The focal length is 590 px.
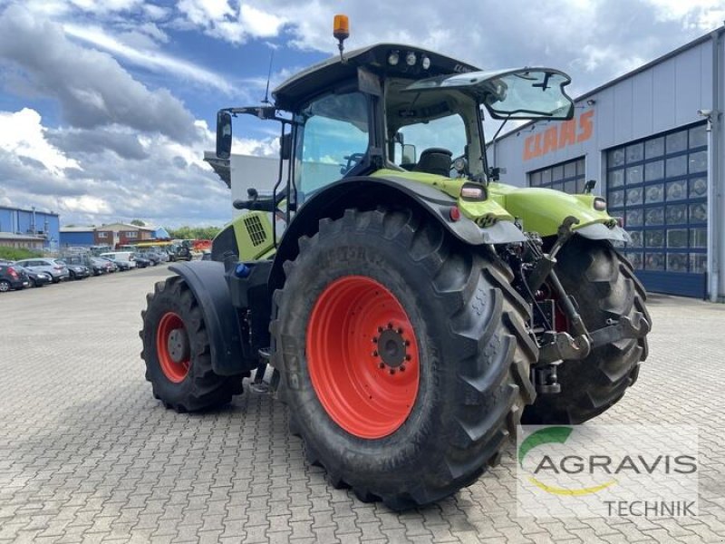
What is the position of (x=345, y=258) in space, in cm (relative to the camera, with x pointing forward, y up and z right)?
(346, 8, -10)

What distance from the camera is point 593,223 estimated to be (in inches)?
151

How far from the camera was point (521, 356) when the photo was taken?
298 cm

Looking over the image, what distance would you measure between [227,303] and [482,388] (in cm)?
268

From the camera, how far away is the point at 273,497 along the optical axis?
3.49m

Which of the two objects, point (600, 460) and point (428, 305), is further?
point (600, 460)

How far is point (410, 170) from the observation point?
4.38 m

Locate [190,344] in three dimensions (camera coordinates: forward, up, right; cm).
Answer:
(498, -61, -144)

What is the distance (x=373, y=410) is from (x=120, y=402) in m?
3.21

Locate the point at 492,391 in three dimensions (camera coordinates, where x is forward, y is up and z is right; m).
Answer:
(2.85, -0.57, 0.63)

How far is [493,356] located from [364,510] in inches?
46.3

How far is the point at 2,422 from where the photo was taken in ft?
17.0

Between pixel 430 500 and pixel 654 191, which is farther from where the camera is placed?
pixel 654 191

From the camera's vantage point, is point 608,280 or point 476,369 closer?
point 476,369

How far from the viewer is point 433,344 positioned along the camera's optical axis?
9.87 ft

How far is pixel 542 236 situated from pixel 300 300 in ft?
5.38

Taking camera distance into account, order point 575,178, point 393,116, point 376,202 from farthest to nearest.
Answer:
1. point 575,178
2. point 393,116
3. point 376,202

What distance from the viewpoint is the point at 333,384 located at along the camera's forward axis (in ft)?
12.5

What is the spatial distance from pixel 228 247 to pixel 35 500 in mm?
2789

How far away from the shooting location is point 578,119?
60.4 feet

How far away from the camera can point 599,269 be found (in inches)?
157

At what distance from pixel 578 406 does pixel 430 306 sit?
1.90m

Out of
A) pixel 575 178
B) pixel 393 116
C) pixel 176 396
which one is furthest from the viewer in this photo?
pixel 575 178
